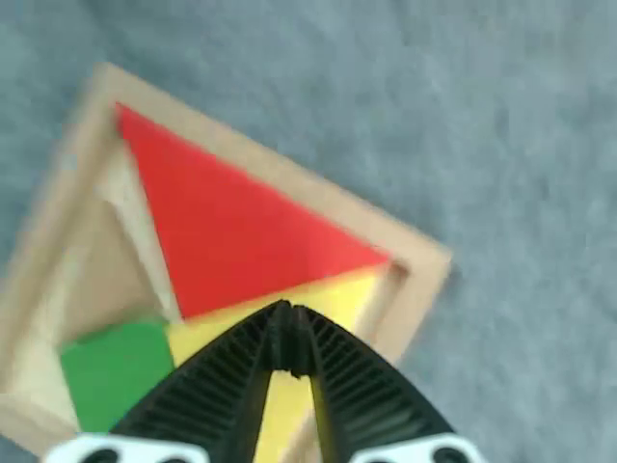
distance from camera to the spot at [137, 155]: 5 in
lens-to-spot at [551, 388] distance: 5 in
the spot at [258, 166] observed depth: 5 in
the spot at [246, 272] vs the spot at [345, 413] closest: the spot at [345, 413]
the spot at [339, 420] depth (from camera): 3 in
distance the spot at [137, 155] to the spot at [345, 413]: 4 in
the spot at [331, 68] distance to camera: 5 in
